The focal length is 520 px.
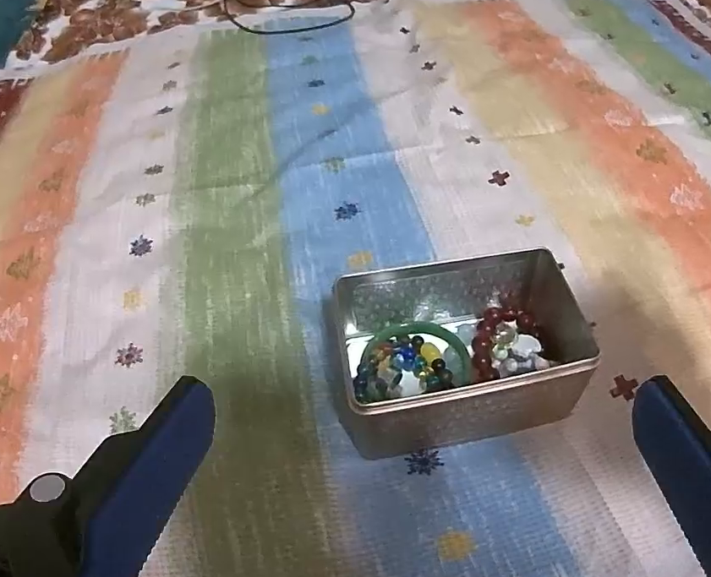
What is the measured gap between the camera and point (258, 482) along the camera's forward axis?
11.48 inches

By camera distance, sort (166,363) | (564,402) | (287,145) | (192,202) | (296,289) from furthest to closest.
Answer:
1. (287,145)
2. (192,202)
3. (296,289)
4. (166,363)
5. (564,402)

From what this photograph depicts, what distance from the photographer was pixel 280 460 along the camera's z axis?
301 millimetres

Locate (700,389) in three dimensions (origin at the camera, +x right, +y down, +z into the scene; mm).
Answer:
(235, 77, 299)

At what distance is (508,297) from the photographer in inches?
13.65

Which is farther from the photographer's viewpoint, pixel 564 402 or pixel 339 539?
pixel 564 402

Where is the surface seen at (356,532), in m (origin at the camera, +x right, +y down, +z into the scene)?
(-0.003, 0.137, 0.268)

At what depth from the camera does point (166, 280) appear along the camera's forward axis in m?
0.404

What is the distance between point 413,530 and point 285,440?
95 millimetres

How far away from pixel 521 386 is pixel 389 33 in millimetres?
570

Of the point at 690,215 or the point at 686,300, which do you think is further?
the point at 690,215

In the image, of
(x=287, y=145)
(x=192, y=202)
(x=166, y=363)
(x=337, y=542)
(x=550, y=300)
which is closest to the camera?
(x=337, y=542)

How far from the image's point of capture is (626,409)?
0.298 meters

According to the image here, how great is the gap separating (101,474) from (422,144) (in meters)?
0.460

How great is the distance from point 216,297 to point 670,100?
0.585m

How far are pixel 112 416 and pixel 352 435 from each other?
6.53 inches

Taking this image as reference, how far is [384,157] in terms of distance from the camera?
1.589 ft

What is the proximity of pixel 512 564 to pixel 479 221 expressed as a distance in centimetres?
27.5

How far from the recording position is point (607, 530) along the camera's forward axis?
0.800 ft

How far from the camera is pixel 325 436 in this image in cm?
31.2

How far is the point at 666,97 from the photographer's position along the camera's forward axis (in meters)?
0.548

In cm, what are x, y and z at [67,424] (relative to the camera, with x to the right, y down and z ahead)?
(-20.4, 9.9, 31.7)

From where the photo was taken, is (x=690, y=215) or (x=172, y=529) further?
(x=690, y=215)
